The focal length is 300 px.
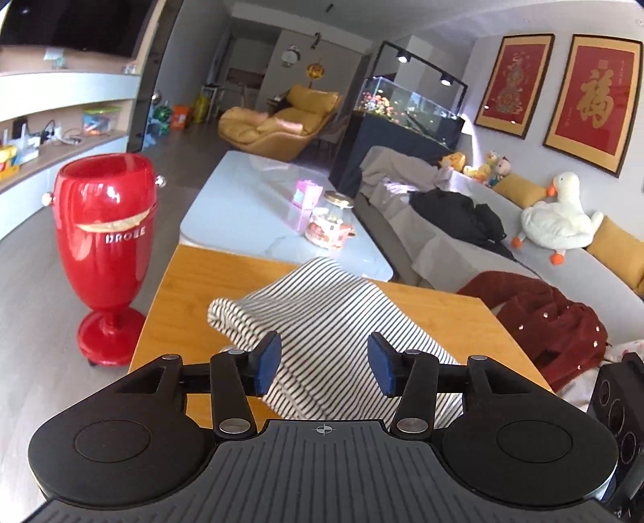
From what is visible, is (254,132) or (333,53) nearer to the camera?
(254,132)

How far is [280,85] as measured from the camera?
17.395ft

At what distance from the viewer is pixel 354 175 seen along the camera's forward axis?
8.340 feet

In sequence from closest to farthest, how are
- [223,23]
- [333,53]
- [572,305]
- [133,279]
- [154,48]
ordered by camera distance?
[133,279] → [572,305] → [154,48] → [223,23] → [333,53]

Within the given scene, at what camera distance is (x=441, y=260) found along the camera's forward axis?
4.405 ft

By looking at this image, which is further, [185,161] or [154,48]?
[185,161]

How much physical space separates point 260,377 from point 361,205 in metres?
2.47

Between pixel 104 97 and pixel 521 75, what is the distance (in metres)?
3.30

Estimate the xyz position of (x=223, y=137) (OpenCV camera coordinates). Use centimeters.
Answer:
(-83.9, -108.0, 228.3)

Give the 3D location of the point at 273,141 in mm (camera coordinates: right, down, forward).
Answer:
(-382, -947, 2145)

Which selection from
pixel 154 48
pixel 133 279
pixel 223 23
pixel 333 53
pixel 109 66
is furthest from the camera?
pixel 333 53

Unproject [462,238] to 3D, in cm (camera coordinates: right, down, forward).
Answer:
(71.0, -13.9, 142.7)

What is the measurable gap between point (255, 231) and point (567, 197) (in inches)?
70.60

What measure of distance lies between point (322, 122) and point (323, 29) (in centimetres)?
386.4

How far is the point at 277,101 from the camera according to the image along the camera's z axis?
364.4cm

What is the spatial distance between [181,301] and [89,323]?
0.70 metres

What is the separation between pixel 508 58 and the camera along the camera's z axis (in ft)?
6.21

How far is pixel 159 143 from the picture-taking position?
295.6 cm

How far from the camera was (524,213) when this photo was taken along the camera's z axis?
1519 millimetres

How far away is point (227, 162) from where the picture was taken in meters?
1.34

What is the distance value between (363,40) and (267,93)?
2228mm

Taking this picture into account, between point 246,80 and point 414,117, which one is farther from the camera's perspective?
point 246,80

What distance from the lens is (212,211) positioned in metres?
0.83
